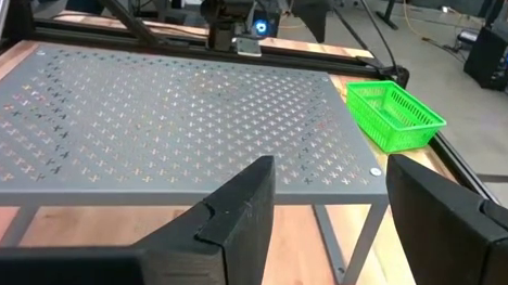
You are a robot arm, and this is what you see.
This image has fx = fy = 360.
the grey slab seen at (166, 117) L/R of the fingertips:
Left
remaining gripper advance to the grey slab seen at (166, 117):
18.2 cm
